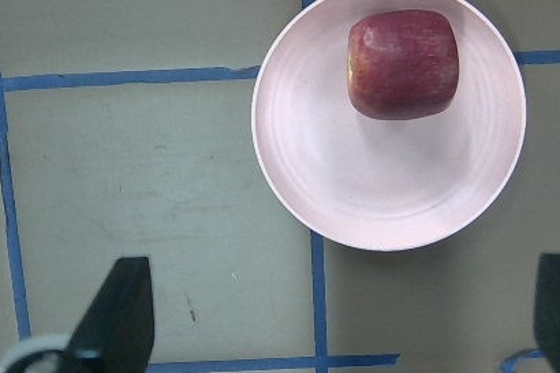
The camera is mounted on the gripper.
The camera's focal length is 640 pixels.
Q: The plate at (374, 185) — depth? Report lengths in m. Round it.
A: Around 0.49 metres
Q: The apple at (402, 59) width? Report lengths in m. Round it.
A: Around 0.07 metres
